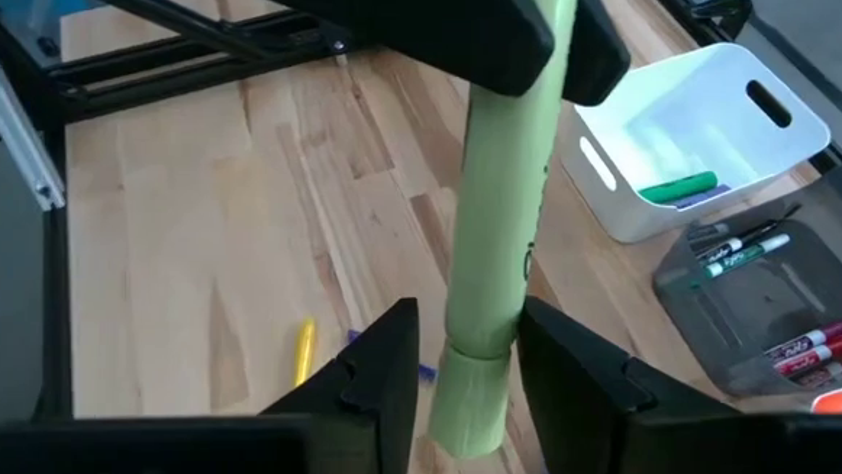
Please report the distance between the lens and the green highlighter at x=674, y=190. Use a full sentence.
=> The z-distance from the camera to the green highlighter at x=674, y=190 is 44.5 cm.
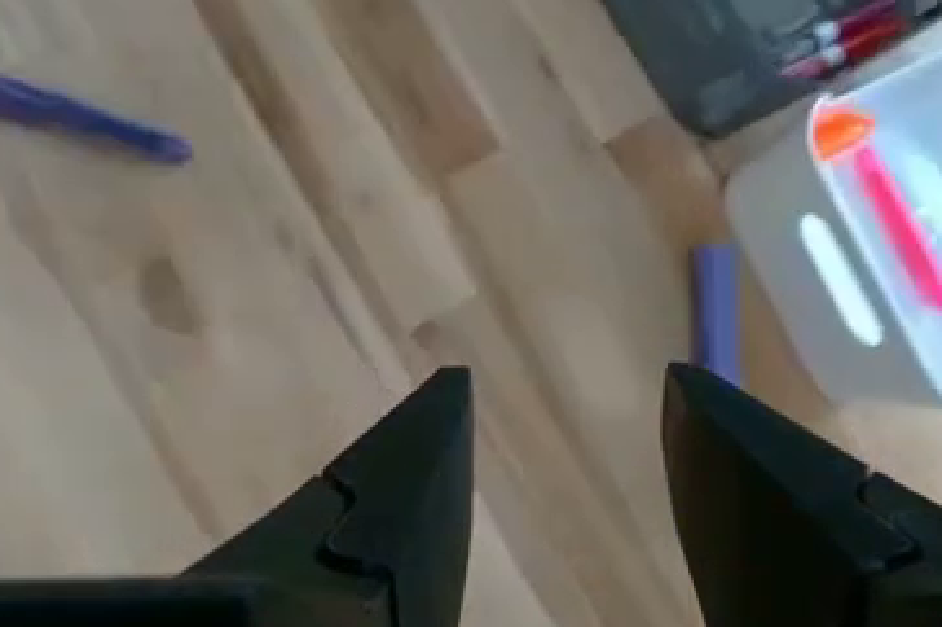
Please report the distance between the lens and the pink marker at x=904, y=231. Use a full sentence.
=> The z-distance from the camera to the pink marker at x=904, y=231 is 41.1 cm.
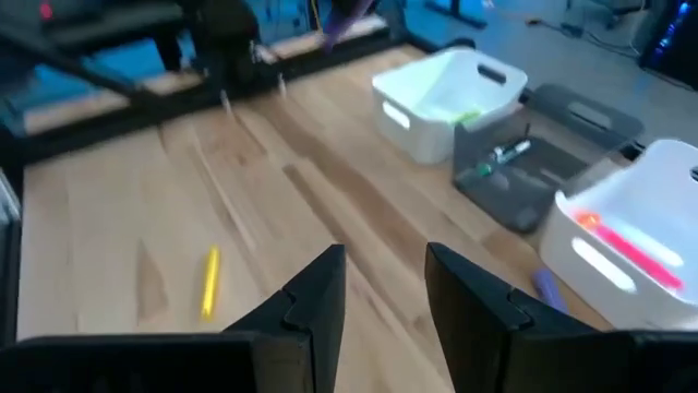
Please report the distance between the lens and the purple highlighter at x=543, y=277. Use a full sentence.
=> The z-distance from the camera to the purple highlighter at x=543, y=277 is 35.0 cm.
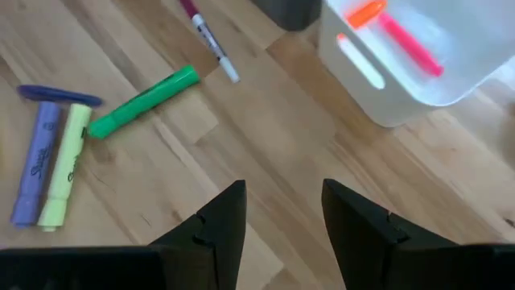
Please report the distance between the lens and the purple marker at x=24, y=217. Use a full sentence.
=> The z-distance from the camera to the purple marker at x=24, y=217 is 23.5 cm.
